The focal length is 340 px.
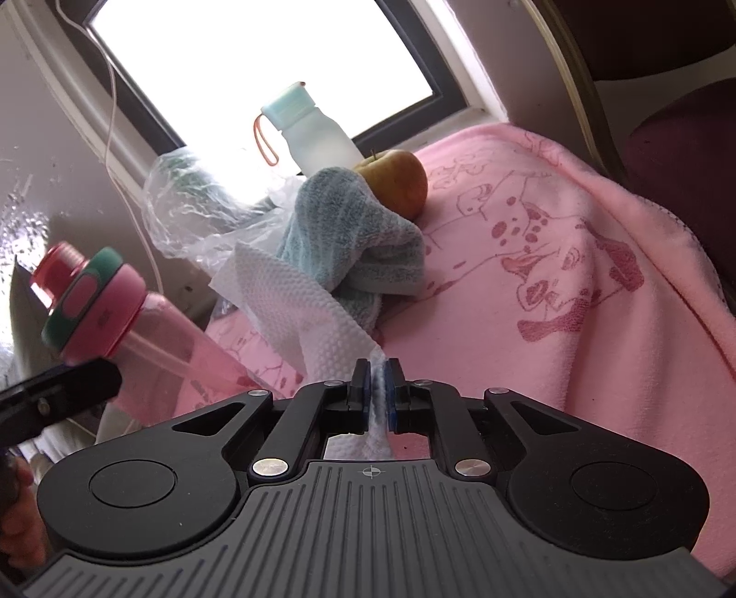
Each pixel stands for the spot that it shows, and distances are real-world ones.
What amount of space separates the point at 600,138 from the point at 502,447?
0.886ft

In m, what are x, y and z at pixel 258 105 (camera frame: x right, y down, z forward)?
(-0.187, -0.306, 0.464)

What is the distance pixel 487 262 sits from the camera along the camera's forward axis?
0.210 metres

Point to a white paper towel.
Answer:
[294,299]

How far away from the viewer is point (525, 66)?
286 millimetres

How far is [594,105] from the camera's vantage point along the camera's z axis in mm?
205

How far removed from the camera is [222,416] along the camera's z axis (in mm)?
75

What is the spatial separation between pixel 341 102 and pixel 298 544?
548 millimetres

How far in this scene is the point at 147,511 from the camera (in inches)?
1.57

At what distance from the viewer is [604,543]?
0.033m

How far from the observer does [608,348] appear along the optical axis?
0.124m

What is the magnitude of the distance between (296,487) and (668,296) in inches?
6.61

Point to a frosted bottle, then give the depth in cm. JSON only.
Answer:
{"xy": [313, 138], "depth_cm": 29.4}

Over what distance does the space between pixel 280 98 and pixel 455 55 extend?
25.4 centimetres

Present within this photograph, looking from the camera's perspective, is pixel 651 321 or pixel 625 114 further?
pixel 625 114

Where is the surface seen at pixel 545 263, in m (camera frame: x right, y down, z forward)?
(0.097, -0.019, 0.179)

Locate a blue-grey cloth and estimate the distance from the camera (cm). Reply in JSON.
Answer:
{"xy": [353, 230], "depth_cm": 19.5}

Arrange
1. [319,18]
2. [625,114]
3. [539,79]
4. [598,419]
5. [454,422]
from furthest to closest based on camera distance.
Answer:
1. [319,18]
2. [539,79]
3. [625,114]
4. [598,419]
5. [454,422]

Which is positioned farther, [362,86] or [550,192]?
[362,86]

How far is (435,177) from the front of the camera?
34.0cm

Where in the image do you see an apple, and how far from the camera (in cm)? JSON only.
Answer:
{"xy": [398, 182], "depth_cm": 27.8}
